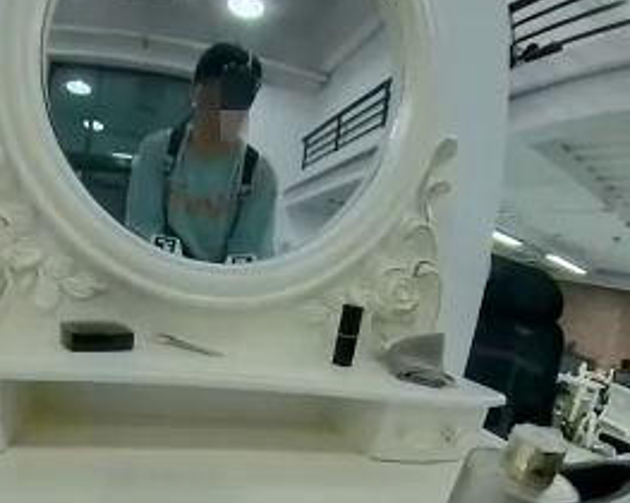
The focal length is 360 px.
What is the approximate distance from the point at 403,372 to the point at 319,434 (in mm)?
127

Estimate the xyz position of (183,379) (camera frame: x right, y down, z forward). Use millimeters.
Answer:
(-111, 105, 278)

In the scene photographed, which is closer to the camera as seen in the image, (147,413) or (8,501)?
(8,501)

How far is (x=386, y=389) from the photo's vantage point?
364mm

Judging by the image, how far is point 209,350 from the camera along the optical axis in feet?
1.187

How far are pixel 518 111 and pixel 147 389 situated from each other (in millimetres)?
3464

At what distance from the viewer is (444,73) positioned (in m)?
0.560

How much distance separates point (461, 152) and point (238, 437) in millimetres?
518

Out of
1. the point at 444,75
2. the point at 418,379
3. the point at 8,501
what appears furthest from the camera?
the point at 444,75

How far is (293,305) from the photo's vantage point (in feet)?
1.415

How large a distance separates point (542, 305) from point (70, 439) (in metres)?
1.240

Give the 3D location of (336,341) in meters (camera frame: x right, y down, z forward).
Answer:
(0.028, 0.105, 0.427)

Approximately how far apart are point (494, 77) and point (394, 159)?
311mm

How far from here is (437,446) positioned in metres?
0.381

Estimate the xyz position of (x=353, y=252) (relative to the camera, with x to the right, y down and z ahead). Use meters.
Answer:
(0.047, 0.001, 0.461)

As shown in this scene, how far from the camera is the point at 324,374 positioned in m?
0.372

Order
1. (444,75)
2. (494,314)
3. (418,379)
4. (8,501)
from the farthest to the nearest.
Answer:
(494,314), (444,75), (418,379), (8,501)

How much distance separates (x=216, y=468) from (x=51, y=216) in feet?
1.000

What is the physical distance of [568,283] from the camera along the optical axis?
5339mm

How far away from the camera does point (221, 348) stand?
1.275 ft

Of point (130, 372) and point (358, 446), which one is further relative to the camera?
point (358, 446)

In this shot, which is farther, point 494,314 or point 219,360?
point 494,314

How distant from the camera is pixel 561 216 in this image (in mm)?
4309
